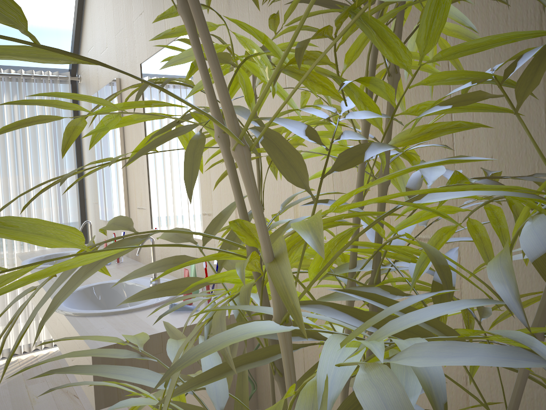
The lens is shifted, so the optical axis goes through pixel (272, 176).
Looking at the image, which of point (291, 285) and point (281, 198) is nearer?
point (291, 285)

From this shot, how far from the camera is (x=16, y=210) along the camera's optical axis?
136 inches

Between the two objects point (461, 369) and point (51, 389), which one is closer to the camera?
point (51, 389)

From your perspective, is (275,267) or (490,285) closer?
(275,267)

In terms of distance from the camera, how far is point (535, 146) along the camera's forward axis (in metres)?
0.28

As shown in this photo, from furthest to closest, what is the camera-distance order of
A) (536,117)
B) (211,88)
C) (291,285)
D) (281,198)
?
(281,198) > (536,117) > (211,88) > (291,285)

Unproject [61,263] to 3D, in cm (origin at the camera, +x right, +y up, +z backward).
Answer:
(-14, -6, -31)

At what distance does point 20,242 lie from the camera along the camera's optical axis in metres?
3.44

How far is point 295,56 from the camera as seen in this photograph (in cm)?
27

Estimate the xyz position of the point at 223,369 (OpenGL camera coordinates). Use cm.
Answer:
(-4, -14, -35)

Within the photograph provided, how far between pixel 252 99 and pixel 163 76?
1.83 meters

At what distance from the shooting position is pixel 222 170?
1.76m

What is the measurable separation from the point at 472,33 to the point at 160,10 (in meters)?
1.85

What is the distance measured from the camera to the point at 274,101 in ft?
4.71

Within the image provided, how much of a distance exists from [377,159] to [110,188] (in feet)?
7.68

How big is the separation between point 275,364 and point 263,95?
0.24m

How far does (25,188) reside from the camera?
138 inches

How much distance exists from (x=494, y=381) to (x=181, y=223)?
1.51 metres

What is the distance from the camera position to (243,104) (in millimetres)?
1591

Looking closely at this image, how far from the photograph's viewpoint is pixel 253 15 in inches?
59.3

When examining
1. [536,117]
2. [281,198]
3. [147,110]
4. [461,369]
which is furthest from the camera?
[147,110]

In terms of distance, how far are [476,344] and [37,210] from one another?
382cm

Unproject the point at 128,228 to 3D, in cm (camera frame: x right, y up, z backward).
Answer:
(-12, -4, -41)
